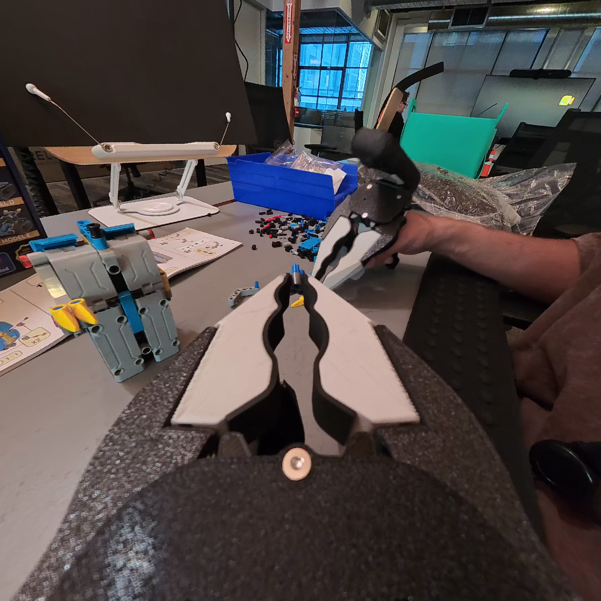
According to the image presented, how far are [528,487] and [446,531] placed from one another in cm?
18.0

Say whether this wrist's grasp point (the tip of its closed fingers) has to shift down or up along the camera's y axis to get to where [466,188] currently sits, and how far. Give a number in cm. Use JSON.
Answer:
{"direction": "up", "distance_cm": 31.4}

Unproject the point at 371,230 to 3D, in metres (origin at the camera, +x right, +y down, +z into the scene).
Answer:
(0.092, -0.091, 0.328)

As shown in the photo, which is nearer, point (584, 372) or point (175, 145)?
point (584, 372)

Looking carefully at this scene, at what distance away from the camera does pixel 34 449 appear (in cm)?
17.0

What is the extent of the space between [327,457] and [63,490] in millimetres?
200

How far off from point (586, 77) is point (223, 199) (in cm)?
704.4

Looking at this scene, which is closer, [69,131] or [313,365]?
[313,365]

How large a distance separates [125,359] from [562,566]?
32.2cm

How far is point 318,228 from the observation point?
53.9 cm

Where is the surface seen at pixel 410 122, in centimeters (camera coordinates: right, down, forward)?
(54.0, -87.4, 123.6)

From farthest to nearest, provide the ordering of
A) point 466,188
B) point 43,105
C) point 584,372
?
point 466,188 → point 43,105 → point 584,372

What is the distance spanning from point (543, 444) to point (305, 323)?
0.219 m

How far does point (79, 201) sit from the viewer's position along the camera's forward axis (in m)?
1.650

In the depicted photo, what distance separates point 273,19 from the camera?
478.8 cm

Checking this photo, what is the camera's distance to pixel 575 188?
101.5 centimetres

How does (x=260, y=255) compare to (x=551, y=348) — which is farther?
(x=260, y=255)

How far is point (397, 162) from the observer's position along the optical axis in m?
0.264

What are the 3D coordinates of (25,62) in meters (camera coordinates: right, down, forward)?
(-0.347, -0.300, 0.318)

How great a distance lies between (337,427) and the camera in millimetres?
73

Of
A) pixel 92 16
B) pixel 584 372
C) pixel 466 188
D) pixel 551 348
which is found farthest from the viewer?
pixel 466 188

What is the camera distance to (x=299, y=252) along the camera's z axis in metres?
0.441

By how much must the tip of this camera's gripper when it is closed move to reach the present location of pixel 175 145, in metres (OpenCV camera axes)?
(-0.218, -0.256, 0.287)

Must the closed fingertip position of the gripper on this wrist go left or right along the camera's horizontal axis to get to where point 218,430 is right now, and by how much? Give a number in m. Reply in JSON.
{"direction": "left", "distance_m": 0.020}

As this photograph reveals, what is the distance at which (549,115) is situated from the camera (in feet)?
14.622

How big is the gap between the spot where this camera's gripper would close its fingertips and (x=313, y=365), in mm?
124

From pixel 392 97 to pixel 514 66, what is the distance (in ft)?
19.691
